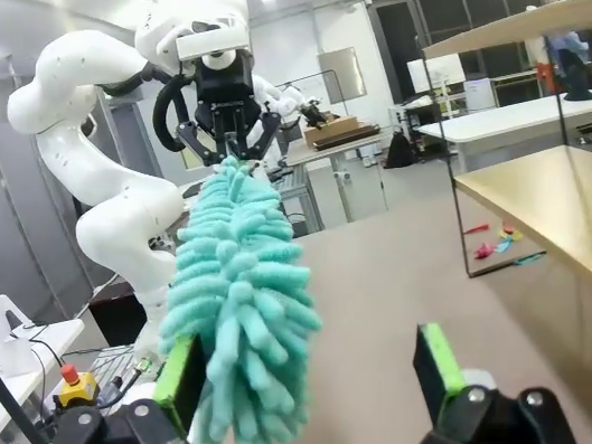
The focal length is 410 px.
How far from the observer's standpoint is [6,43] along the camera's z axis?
259.9 centimetres

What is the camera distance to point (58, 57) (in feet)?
2.03

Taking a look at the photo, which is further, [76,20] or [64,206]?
[64,206]

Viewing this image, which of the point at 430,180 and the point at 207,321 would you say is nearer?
the point at 207,321

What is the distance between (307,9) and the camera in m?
5.55

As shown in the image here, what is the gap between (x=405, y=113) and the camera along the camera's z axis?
5119 mm

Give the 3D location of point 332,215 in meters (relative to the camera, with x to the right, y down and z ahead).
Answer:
(0.325, -0.059, 3.531)

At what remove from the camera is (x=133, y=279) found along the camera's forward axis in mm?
742

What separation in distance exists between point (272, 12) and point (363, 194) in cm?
328.7

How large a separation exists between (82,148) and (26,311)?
318.9 cm

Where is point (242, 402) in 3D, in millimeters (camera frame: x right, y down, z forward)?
(-20, 67, 139)

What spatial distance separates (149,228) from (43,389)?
47.4 centimetres

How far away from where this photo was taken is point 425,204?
3.064ft

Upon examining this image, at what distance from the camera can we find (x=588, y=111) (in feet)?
4.59

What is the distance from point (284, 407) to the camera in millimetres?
141

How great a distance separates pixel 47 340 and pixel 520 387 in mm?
1034

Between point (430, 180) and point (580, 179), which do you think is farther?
point (430, 180)
